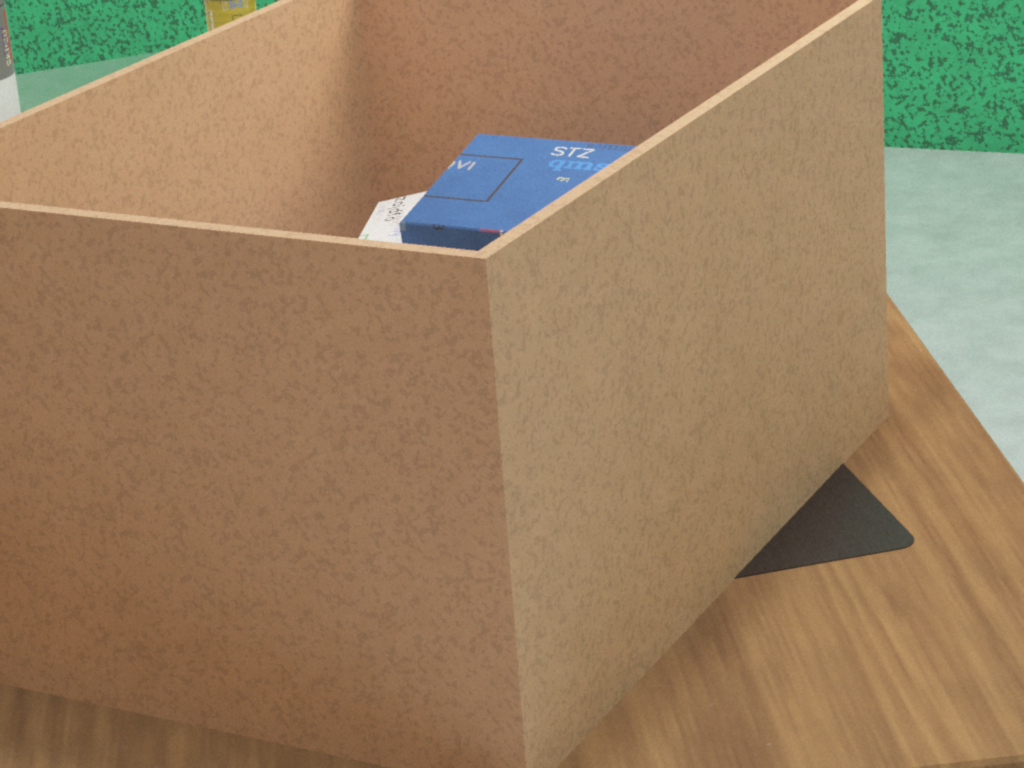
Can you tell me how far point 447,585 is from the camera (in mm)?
956

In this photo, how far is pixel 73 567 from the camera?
41.23 inches

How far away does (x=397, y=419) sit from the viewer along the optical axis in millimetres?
939

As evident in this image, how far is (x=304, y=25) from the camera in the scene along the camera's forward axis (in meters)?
1.309

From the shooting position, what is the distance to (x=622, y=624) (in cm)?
103.4

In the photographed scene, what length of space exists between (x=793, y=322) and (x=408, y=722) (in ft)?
0.958

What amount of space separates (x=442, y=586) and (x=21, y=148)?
1.013 feet

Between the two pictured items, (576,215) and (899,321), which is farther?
(899,321)

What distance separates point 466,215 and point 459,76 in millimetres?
163

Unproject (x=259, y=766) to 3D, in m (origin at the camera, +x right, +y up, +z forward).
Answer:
(-0.101, -0.153, 1.012)

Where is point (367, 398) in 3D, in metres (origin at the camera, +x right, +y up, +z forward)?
(-0.054, -0.005, 0.942)

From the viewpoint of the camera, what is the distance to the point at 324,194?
4.412 feet

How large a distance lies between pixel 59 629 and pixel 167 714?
0.195 feet

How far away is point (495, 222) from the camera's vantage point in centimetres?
118.9

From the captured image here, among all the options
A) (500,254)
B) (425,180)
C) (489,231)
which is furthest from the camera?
(425,180)

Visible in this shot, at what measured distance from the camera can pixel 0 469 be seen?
1047 millimetres

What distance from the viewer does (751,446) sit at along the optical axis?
1.136 metres

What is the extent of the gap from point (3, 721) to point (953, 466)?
0.473 m

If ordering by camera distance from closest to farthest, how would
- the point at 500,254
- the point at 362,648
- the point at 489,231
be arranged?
the point at 500,254
the point at 362,648
the point at 489,231

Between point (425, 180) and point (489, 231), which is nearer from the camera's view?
point (489, 231)

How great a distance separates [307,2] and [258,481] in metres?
0.403

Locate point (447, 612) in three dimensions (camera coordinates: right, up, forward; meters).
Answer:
(-0.025, -0.087, 0.961)

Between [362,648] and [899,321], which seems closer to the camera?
[362,648]
